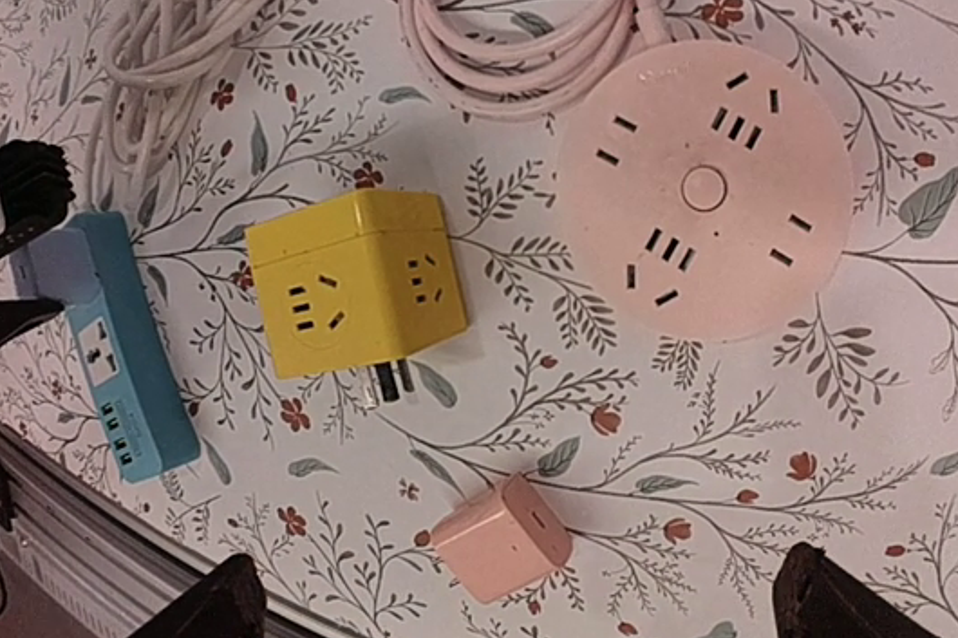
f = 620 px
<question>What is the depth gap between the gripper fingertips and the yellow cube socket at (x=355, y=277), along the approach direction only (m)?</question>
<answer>Approx. 0.120 m.</answer>
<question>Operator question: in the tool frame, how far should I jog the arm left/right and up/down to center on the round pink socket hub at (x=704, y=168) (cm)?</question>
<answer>6.1 cm to the right / 3.8 cm up.</answer>
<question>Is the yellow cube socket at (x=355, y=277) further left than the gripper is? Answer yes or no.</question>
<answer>Yes.</answer>
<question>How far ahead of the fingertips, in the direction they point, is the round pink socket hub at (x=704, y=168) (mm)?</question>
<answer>Approx. 123 mm.</answer>
